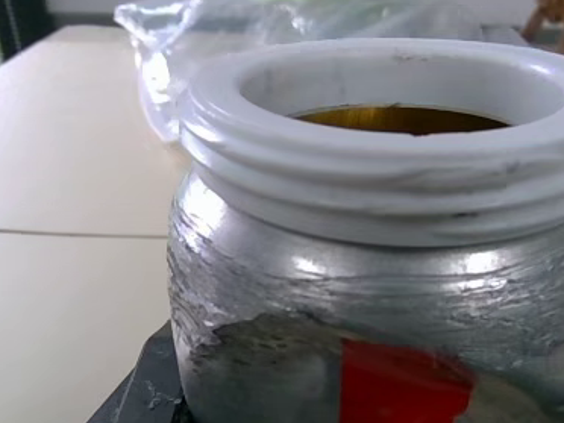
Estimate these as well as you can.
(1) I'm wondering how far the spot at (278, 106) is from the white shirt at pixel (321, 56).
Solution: not in view
(2) Where in the image can you see the jar?
Solution: (396, 334)
